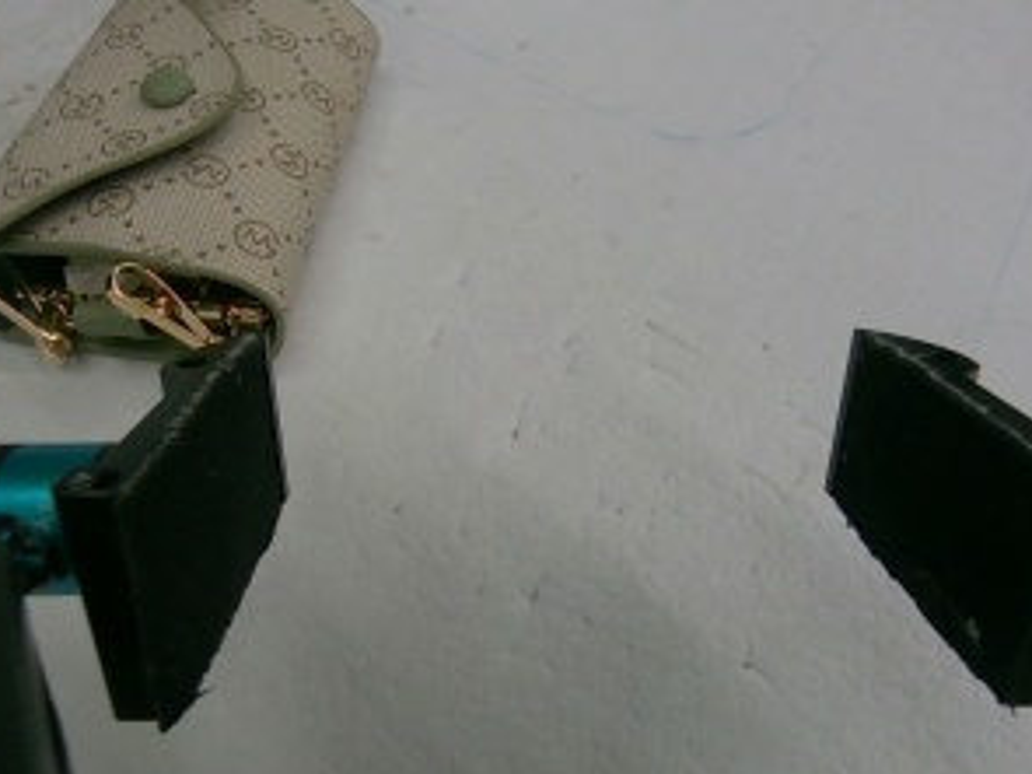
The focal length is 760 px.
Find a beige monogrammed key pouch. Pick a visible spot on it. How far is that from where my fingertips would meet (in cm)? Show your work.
Where the fingertips would meet: at (555, 464), depth ≈ 11.2 cm
Beige monogrammed key pouch: at (127, 243), depth ≈ 13.5 cm
Forward = object depth - fingertip depth = 13.5 - 11.2 = 2.3 cm
Right of the fingertips ≈ -7.4 cm
Down from the fingertips ≈ -3.8 cm
Distance = √(forward² + right² + down²) = √(2.3² + (-7.4)² + (-3.8)²) = 8.6 cm
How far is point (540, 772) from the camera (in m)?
0.116
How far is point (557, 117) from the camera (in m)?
0.209
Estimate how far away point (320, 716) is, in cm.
11.7
